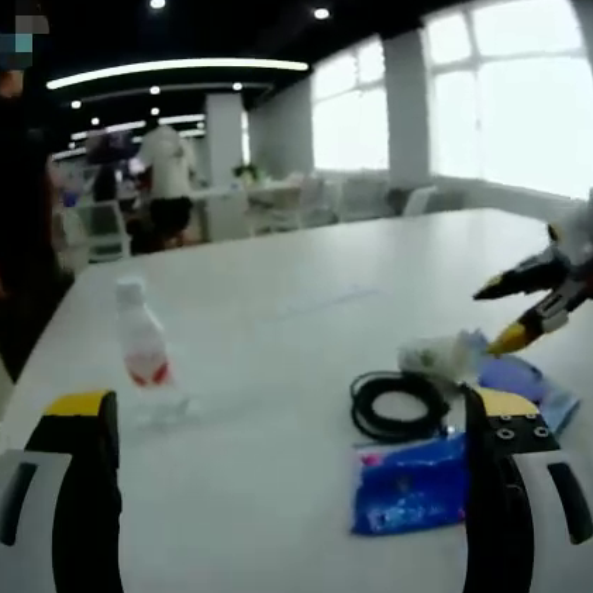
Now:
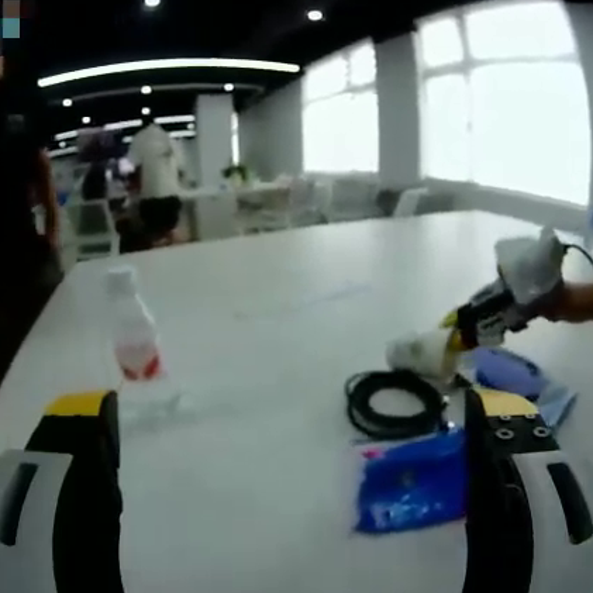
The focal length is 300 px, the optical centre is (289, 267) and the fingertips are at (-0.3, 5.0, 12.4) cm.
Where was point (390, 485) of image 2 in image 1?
[387, 490]
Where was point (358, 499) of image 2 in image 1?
[355, 503]
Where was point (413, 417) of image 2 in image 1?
[415, 421]
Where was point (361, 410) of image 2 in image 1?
[364, 413]
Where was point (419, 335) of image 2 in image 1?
[427, 341]
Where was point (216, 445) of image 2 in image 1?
[222, 448]
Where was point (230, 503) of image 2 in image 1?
[234, 504]
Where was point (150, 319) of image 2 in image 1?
[159, 326]
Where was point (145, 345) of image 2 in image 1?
[155, 354]
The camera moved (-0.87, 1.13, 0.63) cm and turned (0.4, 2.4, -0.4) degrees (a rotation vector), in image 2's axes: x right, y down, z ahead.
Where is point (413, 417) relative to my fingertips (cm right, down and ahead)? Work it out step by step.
Same point in image 1: (415, 421)
Lens distortion: too large to triangulate
Depth by eye ≈ 26.4 cm
Right of the camera ≈ 12.8 cm
Down from the camera ≈ 15.6 cm
From the fingertips = (right, down, depth) - fingertips = (12.8, 15.6, 26.4) - (-0.3, 5.0, 12.4) = (13.1, 10.6, 14.0) cm
Is that point where the fingertips would close? no
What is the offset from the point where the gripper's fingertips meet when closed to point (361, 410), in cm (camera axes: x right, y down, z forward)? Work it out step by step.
Same point in image 1: (364, 413)
Lens distortion: too large to triangulate
Depth by eye ≈ 28.8 cm
Right of the camera ≈ 7.6 cm
Down from the camera ≈ 15.3 cm
From the fingertips = (right, down, depth) - fingertips = (7.6, 15.3, 28.8) - (-0.3, 5.0, 12.4) = (7.9, 10.3, 16.4) cm
Is that point where the fingertips would close? no
